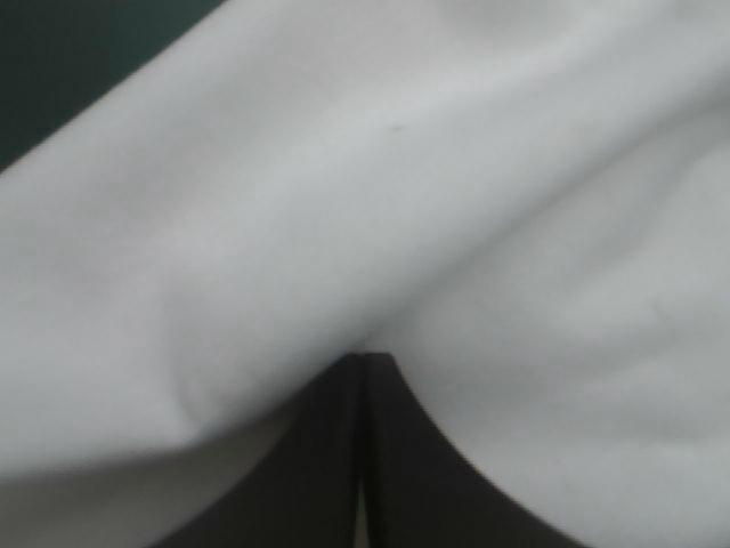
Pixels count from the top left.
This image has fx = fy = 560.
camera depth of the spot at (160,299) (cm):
11
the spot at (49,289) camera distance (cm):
11
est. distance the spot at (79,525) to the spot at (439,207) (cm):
10
